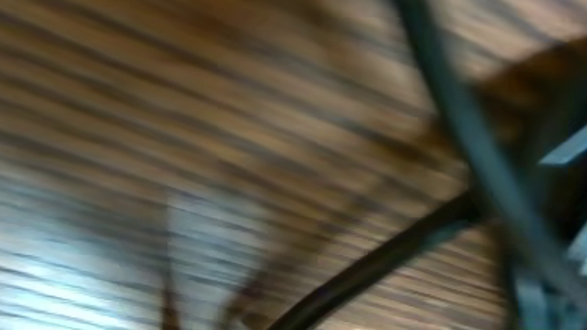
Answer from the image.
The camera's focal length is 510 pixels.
Estimate the camera's range to the spot at (573,75).
A) 32 cm B) 8 cm C) 15 cm
B
What depth does the camera see the spot at (129,60) at?
A) 3 cm B) 13 cm C) 6 cm
C
Which is nearer in depth, the spot at (354,296) or the spot at (468,2)?
A) the spot at (468,2) B) the spot at (354,296)
A
Depth estimate for the spot at (470,122), please.
A) 4 cm B) 7 cm C) 13 cm
B
depth from camera for the spot at (324,188)
A) 8 cm B) 13 cm
A
Tell me the distance from the viewpoint to the spot at (395,186).
A) 17 cm B) 12 cm C) 8 cm
C
The spot at (468,2) and the spot at (129,60): distance?
A) 3 cm B) 4 cm
B
How far apart are the spot at (354,296) and the spot at (470,122) in real space, point to point?
A) 4 cm B) 2 cm C) 6 cm
A
